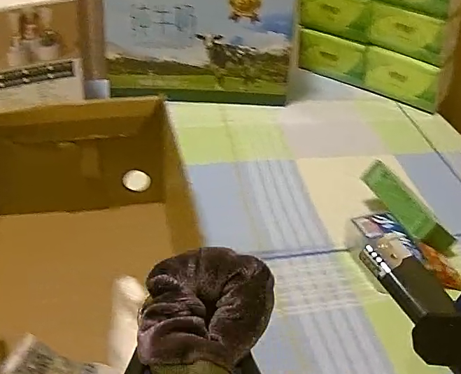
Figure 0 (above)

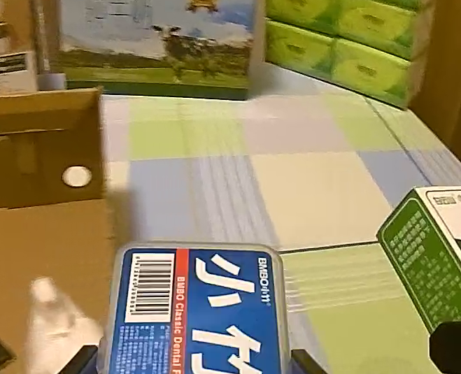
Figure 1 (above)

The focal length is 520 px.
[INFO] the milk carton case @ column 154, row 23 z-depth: 0.70 meters
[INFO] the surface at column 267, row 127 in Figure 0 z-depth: 0.74 meters
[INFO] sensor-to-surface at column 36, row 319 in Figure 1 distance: 0.33 meters
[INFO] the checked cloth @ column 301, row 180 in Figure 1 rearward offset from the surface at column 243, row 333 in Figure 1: 0.48 meters
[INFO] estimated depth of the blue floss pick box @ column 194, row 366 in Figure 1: 0.12 meters
